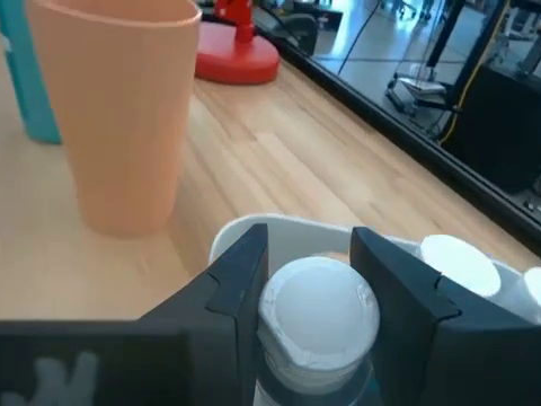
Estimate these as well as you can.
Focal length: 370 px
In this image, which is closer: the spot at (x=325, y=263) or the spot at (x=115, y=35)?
The spot at (x=325, y=263) is closer to the camera.
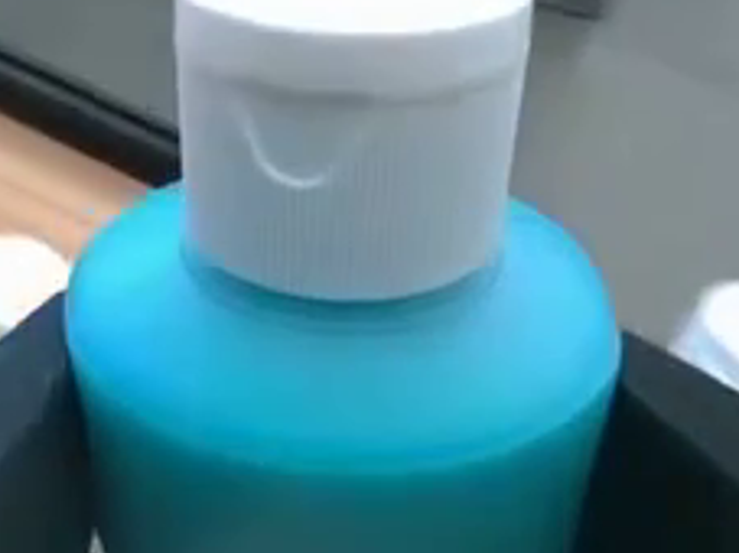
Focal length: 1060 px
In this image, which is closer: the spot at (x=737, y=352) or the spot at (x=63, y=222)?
The spot at (x=737, y=352) is closer to the camera.
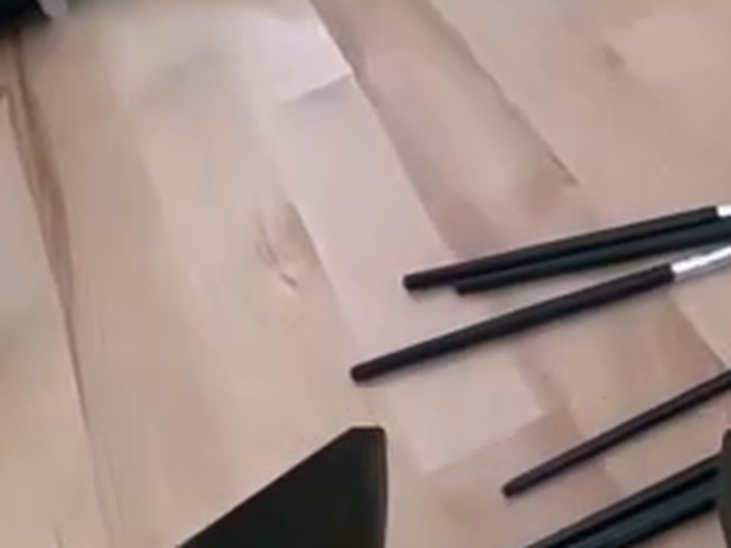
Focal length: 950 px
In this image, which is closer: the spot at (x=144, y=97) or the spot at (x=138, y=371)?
The spot at (x=138, y=371) is closer to the camera.
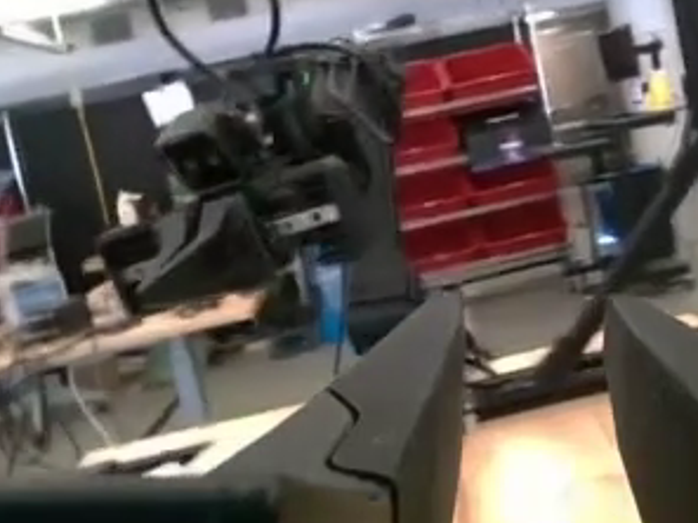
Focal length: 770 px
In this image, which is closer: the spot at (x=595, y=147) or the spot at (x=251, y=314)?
The spot at (x=251, y=314) is closer to the camera.
